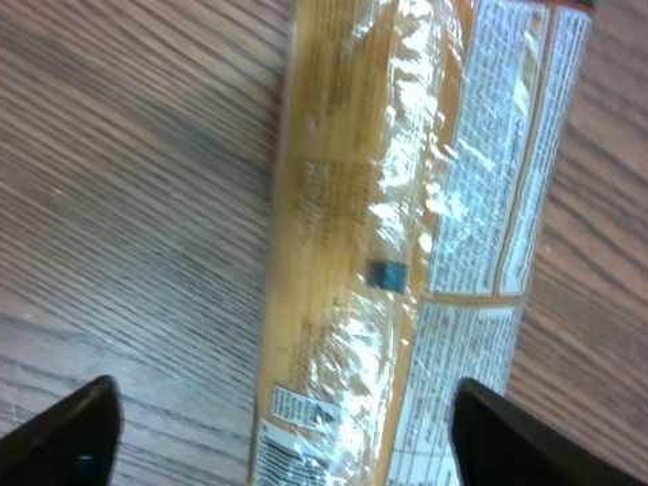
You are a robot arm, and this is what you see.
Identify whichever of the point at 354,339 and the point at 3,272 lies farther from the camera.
the point at 3,272
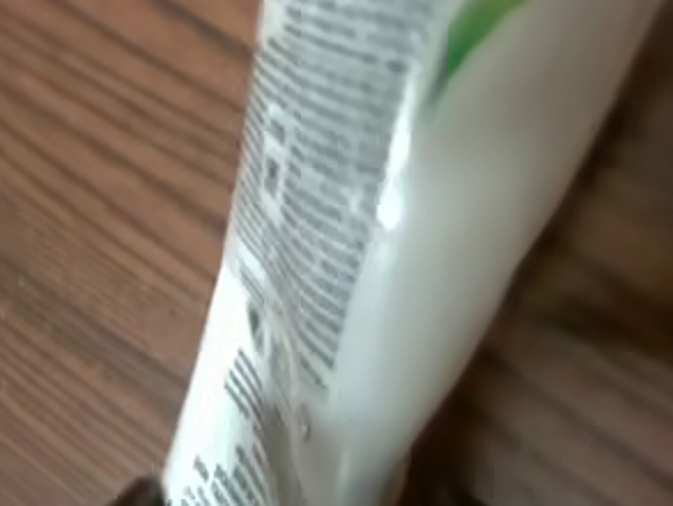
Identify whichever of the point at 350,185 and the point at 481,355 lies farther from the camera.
the point at 481,355
